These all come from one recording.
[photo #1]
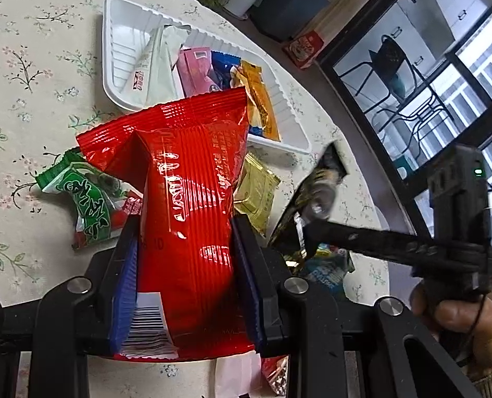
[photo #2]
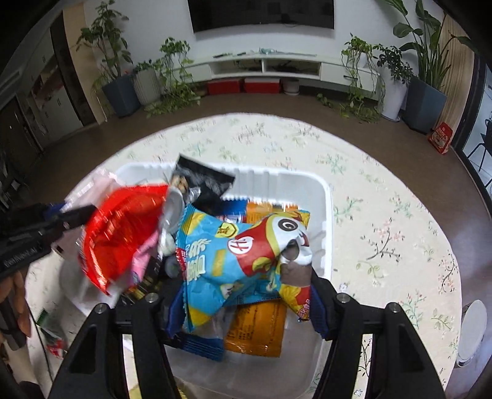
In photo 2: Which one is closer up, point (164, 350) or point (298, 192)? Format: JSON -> {"value": "point (164, 350)"}
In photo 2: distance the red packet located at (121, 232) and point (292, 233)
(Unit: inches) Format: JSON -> {"value_in": 4.8}
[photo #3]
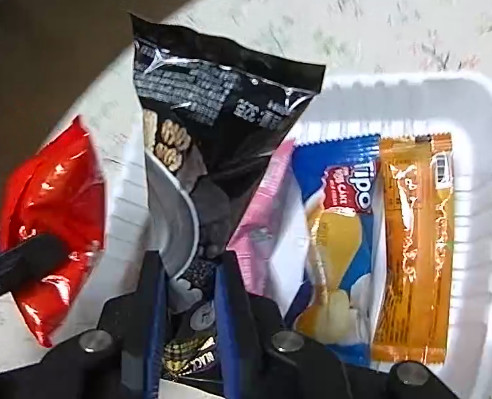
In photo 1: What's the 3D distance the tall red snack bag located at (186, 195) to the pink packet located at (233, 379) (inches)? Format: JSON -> {"value_in": 6.9}
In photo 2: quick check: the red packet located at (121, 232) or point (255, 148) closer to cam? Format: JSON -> {"value": "red packet located at (121, 232)"}
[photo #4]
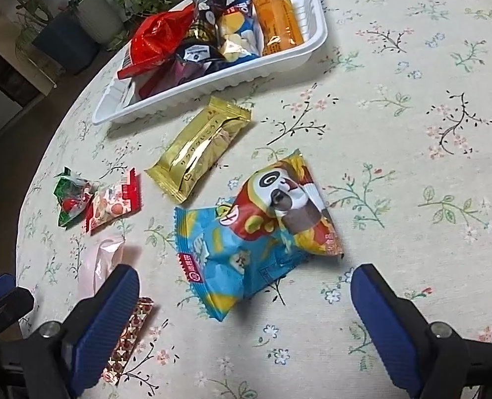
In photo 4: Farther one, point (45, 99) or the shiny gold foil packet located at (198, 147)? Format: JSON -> {"value": "point (45, 99)"}
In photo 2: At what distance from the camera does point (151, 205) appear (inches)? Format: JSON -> {"value_in": 5.3}
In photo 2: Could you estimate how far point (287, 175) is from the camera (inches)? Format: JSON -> {"value_in": 6.7}
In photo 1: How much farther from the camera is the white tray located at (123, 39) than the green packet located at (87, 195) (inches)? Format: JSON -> {"value_in": 5.7}
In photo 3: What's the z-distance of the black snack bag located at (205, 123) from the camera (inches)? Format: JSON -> {"value_in": 3.9}
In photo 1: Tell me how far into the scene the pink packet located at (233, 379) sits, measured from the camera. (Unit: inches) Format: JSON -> {"value_in": 8.5}
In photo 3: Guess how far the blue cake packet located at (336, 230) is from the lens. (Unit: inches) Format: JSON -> {"value_in": 8.1}
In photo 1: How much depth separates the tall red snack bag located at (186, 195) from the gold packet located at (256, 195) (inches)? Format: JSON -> {"value_in": 8.1}
